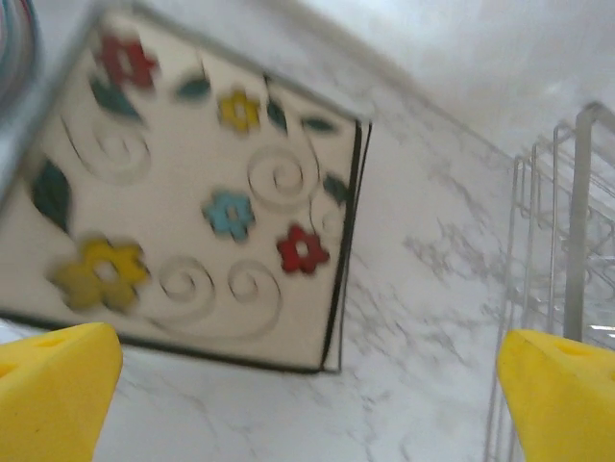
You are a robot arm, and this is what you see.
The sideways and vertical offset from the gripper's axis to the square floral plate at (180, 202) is 8.7 centimeters left and 3.4 centimeters down.
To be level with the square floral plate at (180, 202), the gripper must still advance 15.4 centimeters.
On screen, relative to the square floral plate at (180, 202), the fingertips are lower.
